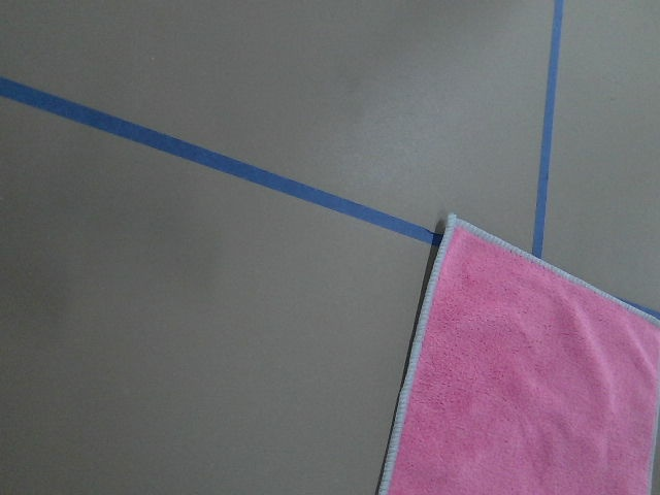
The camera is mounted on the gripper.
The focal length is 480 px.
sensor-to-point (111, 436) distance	24 centimetres
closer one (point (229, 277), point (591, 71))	Point (229, 277)
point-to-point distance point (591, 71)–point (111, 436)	47 centimetres
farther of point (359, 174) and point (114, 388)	Point (359, 174)
